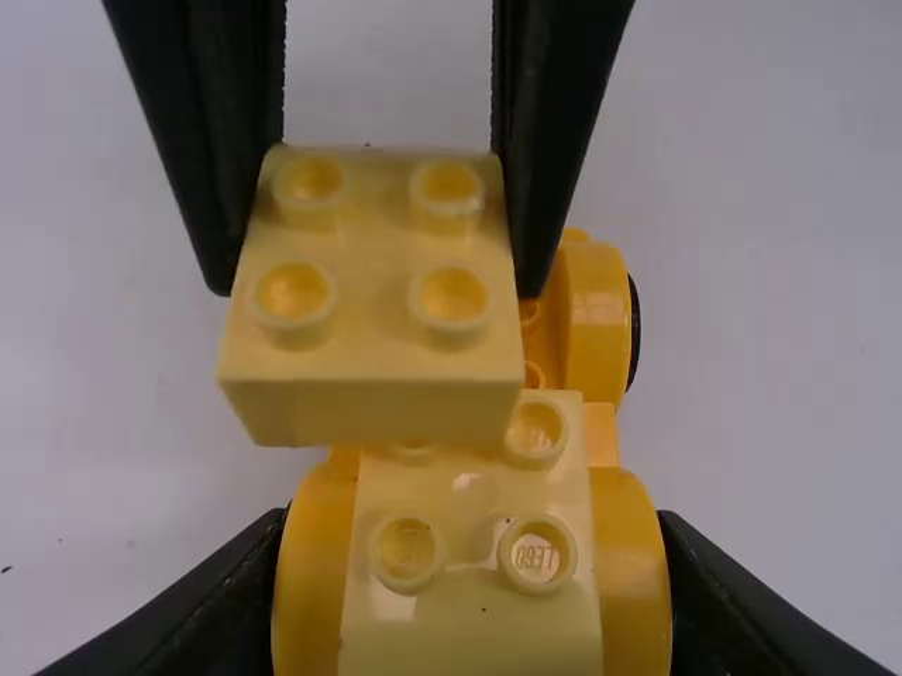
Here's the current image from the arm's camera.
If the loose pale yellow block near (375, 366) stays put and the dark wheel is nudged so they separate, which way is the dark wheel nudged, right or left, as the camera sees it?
right
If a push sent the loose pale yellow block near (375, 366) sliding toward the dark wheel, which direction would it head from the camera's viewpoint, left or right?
right
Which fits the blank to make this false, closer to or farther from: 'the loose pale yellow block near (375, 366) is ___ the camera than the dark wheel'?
farther from
